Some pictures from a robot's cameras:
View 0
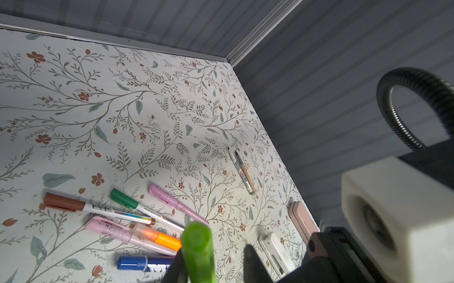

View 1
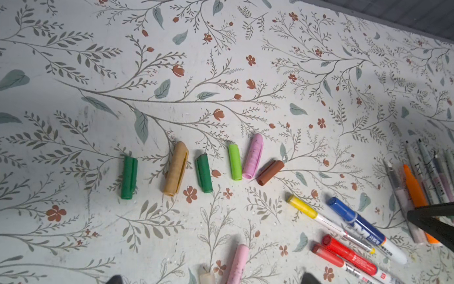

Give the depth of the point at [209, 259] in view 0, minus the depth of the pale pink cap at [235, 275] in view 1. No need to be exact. -15 centimeters.
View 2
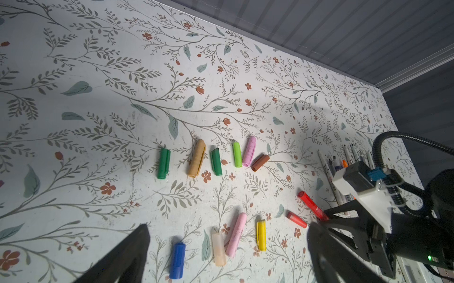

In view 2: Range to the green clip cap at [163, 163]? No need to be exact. 22 centimeters.
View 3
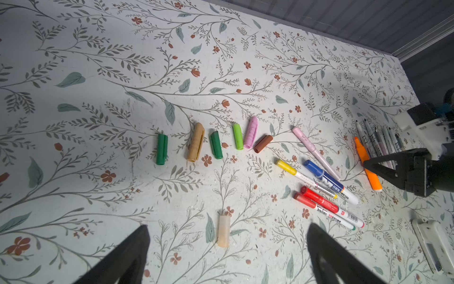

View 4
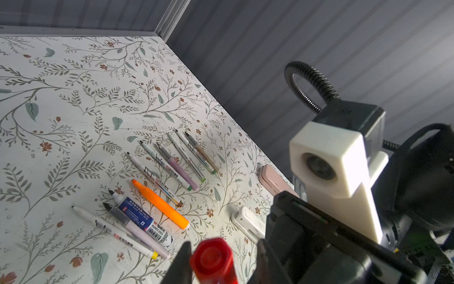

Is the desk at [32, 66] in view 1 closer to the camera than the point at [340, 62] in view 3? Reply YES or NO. YES.
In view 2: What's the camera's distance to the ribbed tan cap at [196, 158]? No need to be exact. 24 centimeters.
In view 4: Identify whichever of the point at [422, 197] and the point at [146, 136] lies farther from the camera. The point at [146, 136].
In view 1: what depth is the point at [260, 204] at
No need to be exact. 27 centimeters.
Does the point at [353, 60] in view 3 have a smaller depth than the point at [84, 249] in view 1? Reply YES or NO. NO.
